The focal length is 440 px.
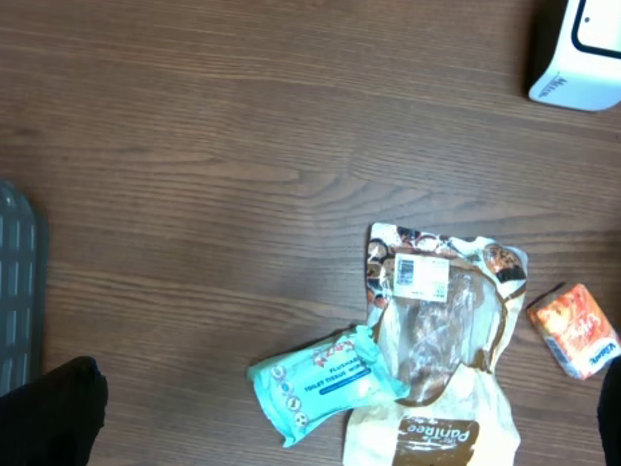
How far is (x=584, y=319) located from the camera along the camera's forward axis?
15.42 inches

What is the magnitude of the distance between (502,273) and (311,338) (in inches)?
7.47

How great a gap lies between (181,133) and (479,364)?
0.360m

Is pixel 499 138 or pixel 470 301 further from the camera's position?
pixel 499 138

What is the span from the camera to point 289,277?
0.414m

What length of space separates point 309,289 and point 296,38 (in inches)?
9.92

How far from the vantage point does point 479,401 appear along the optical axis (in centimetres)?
38.2

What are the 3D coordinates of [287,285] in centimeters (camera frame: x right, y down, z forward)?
(-2.2, 5.0, 41.3)

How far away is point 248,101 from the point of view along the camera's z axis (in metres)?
0.430

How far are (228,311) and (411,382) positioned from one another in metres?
0.180

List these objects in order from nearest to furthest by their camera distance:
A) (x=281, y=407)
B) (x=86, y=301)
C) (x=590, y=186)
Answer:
(x=281, y=407) → (x=86, y=301) → (x=590, y=186)

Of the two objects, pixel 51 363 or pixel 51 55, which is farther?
pixel 51 55

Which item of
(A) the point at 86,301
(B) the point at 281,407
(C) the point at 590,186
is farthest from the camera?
(C) the point at 590,186

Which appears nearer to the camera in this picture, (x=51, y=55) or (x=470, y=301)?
(x=470, y=301)

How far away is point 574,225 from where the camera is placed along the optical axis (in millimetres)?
428

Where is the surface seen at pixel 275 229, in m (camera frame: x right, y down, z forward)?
(-0.033, -0.003, 0.418)

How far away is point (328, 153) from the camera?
42.7 cm

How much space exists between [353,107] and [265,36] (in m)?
0.114

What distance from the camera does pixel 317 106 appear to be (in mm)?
431

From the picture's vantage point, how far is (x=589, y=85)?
1.284 ft

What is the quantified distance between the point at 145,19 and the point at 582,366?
0.534 meters

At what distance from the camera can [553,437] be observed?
16.02 inches

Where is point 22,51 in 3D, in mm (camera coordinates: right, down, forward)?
(-279, -175, 427)
